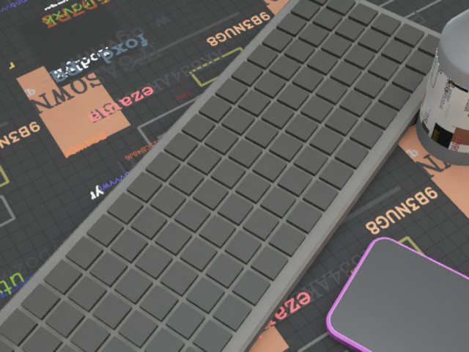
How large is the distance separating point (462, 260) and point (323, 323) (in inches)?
3.76

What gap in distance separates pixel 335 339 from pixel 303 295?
34 mm

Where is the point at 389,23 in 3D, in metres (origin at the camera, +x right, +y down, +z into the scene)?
(0.113, -0.111, 0.552)

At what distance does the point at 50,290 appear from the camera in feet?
1.46

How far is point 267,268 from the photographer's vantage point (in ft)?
1.46

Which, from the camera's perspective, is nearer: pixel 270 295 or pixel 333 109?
pixel 270 295

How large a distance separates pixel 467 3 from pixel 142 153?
27.8cm

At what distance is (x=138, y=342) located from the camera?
1.383 ft

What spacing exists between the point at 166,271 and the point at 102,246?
0.143 ft

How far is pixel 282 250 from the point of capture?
1.481 ft

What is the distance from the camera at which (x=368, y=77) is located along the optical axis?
1.720 feet

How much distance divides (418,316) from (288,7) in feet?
0.83

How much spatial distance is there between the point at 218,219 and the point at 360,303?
0.10 metres

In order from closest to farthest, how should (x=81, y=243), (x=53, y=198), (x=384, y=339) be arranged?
(x=384, y=339) < (x=81, y=243) < (x=53, y=198)

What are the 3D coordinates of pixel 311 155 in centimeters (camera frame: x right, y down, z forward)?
(4.9, -1.3, 48.9)

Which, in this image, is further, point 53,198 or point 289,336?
point 53,198

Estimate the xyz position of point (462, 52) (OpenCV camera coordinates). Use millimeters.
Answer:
(130, -70, 434)

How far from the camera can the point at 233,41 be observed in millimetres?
570

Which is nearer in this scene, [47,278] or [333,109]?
[47,278]

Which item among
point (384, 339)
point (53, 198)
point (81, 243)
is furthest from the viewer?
point (53, 198)

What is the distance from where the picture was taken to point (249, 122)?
0.51m

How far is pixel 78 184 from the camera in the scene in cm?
50.2

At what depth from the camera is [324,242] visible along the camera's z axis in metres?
0.46
